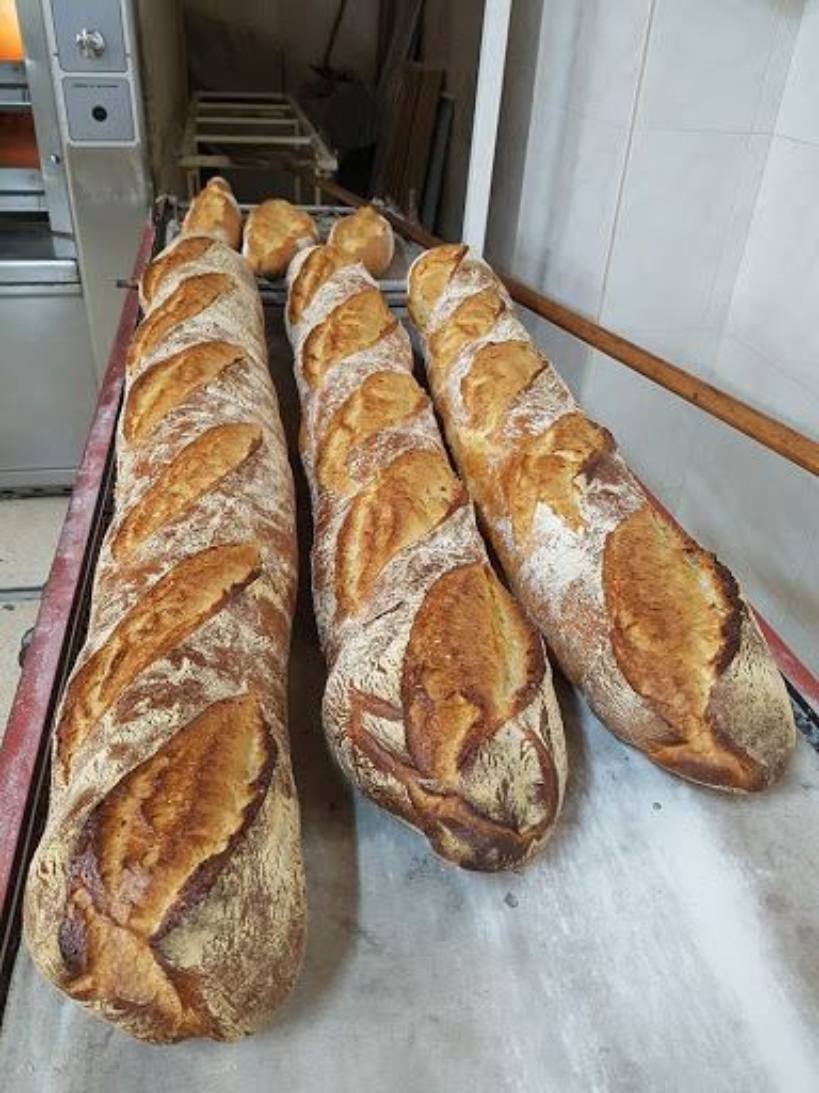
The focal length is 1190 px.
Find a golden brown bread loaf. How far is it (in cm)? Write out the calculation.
Location: (180, 699)
Opposite edges: (161, 1038), (212, 244)
Size in pixels = sqrt((212 - 161)^2 + (1038 - 244)^2) = 796 px
Real size: about 50.9 cm
Depth = focal length * real size / size in pixels = 1190 * 50.9 / 796 = 76.1 cm
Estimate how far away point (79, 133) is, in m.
1.55
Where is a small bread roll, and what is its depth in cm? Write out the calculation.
Location: (276, 238)
Opposite edges: (254, 272), (295, 208)
Size in pixels = sqrt((295 - 254)^2 + (272 - 208)^2) = 76 px
Real size: about 8.8 cm
Depth = focal length * real size / size in pixels = 1190 * 8.8 / 76 = 137.8 cm
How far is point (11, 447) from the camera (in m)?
1.85
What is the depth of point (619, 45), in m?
1.33
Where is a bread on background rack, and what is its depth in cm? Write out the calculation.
Location: (596, 545)
Opposite edges: (412, 267), (758, 788)
Size in pixels = sqrt((758 - 412)^2 + (788 - 267)^2) = 625 px
Real size: about 46.8 cm
Depth = focal length * real size / size in pixels = 1190 * 46.8 / 625 = 89.1 cm
